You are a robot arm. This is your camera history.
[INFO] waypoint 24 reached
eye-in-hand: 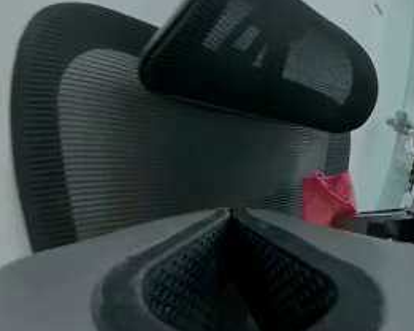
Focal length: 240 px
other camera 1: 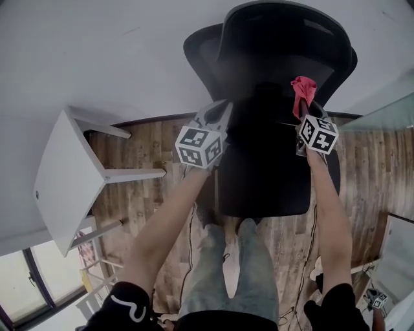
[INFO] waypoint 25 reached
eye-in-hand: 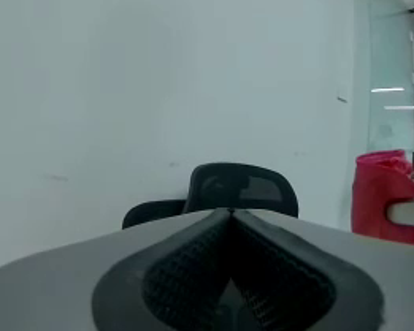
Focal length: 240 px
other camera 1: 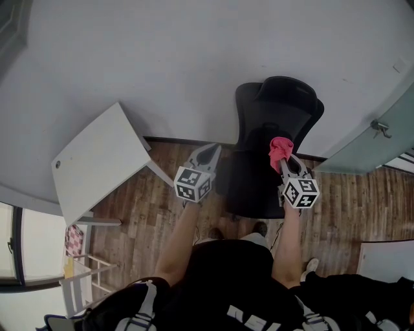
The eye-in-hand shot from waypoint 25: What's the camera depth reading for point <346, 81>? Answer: It's roughly 99.6 cm from the lens.
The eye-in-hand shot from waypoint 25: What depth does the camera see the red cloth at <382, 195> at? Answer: Approximately 22.3 cm.
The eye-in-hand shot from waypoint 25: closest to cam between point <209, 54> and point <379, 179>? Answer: Point <379, 179> is the nearer one.
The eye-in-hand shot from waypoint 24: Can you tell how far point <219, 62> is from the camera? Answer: Estimated at 19.2 cm.
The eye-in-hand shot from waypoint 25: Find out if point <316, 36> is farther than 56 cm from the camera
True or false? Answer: true
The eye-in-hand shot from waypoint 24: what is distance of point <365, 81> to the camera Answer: The depth is 30.0 cm.
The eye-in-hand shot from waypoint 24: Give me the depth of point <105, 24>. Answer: It's 18.5 cm away.
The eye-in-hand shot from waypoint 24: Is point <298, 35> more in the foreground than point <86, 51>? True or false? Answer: false
